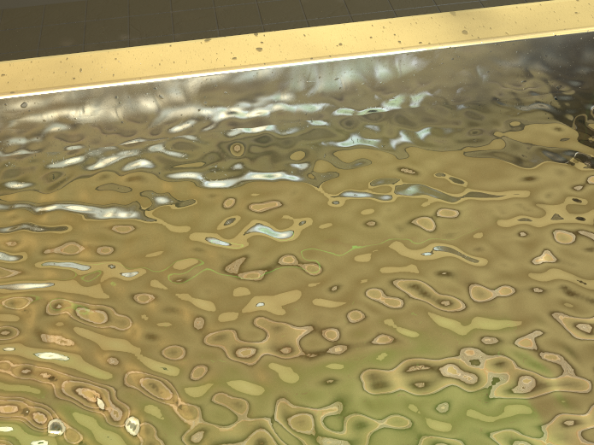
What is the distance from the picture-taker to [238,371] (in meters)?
0.89

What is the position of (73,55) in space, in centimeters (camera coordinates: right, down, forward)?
(-35, -26, 115)

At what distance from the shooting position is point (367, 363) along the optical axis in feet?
2.94

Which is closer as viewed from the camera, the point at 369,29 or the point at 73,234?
the point at 73,234

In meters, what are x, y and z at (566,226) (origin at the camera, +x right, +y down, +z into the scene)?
(0.36, 0.01, 1.04)

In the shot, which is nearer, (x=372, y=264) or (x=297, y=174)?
(x=372, y=264)

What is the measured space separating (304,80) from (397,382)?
497 mm

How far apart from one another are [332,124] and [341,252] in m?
0.27

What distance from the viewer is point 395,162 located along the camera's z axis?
44.9 inches

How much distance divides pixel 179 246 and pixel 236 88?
0.27 metres

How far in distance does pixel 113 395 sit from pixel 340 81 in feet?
1.92

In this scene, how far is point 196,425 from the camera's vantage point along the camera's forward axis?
2.76 feet

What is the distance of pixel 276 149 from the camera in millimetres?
1166

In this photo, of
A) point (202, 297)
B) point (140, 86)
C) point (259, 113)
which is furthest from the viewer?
point (259, 113)

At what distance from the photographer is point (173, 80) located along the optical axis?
1117mm

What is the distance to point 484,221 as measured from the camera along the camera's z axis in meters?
1.06

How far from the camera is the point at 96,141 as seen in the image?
1.17 meters

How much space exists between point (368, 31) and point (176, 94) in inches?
12.5

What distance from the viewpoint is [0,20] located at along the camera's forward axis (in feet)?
8.75

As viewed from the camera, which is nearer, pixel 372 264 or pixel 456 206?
pixel 372 264

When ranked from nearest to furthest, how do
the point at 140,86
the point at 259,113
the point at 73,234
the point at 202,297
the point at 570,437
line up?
the point at 570,437 → the point at 202,297 → the point at 73,234 → the point at 140,86 → the point at 259,113

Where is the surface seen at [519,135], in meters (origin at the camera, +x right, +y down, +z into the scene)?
(0.34, -0.13, 1.18)

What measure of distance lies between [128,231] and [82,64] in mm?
285
